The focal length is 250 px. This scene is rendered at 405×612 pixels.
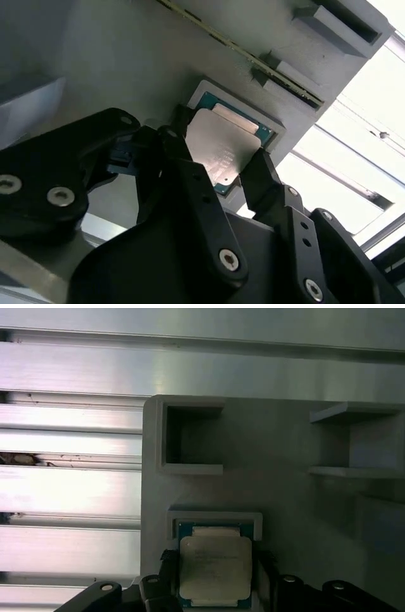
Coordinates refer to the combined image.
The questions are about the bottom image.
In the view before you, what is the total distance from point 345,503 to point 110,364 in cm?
17.8

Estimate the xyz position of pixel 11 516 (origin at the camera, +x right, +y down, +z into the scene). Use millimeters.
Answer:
(-128, 36, 166)

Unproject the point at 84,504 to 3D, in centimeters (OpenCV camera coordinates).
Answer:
(-7.8, 2.7, 16.5)

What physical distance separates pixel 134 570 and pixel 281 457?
0.122m

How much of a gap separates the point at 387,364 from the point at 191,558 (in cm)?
18.2

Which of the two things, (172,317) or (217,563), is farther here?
(172,317)

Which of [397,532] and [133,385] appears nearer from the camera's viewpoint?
[397,532]

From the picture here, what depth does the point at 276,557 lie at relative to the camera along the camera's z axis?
0.534 feet

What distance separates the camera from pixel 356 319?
16.5 cm

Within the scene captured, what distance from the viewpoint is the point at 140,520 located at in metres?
0.166

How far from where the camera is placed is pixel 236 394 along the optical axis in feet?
0.538

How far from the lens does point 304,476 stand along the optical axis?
0.530 ft

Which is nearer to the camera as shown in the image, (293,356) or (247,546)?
(247,546)

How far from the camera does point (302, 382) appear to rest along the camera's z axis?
16.5 centimetres

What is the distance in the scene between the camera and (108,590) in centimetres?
9.5

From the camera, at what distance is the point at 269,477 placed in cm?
16.1

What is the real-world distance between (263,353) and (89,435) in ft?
0.417

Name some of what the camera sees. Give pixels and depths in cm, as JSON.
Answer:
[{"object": "tray", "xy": [285, 517], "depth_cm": 16.2}, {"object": "cpu", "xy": [215, 562], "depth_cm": 14.1}]
